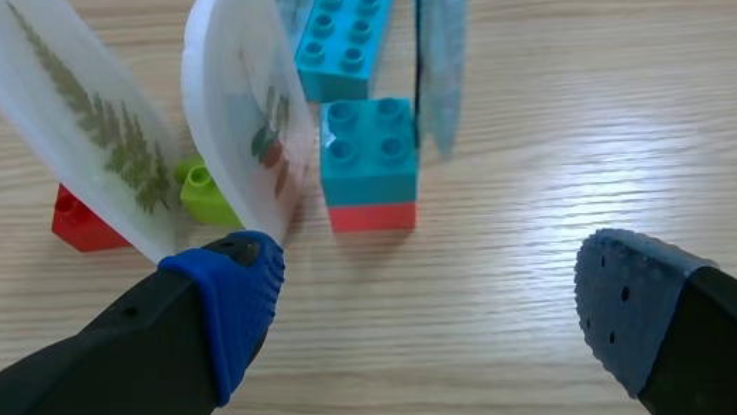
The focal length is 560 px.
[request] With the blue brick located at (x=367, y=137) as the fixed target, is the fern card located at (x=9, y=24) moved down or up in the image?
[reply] down
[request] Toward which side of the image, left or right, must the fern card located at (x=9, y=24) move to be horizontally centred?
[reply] right
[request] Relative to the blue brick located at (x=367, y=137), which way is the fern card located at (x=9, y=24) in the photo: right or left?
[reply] left
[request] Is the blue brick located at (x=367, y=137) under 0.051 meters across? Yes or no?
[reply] yes
